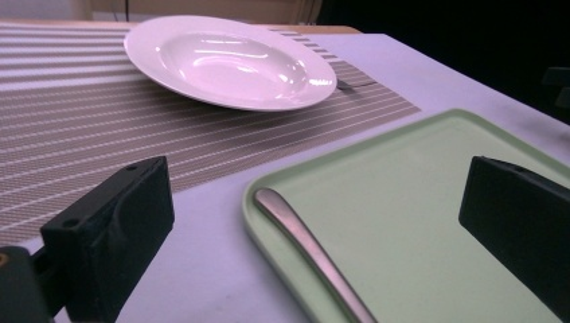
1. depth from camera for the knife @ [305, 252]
About 0.17 m
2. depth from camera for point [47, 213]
About 0.16 m
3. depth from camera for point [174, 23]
About 0.33 m
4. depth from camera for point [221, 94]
About 0.28 m
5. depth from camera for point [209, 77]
About 0.31 m
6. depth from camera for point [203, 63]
About 0.33 m
